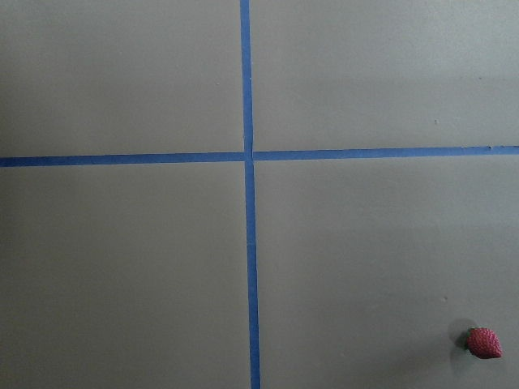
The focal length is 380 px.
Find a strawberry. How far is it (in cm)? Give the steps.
Pixel: (484, 343)
Edges: (484, 327), (484, 358)
Size in the image = 358 − 327 = 31 px
Physical size ≈ 3.0 cm
Distance = focal length × physical size ÷ size in the image = 380 × 3.0 ÷ 31 = 36.8 cm
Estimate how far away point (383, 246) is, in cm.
40.3
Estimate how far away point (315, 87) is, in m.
0.407
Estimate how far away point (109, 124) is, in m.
0.396
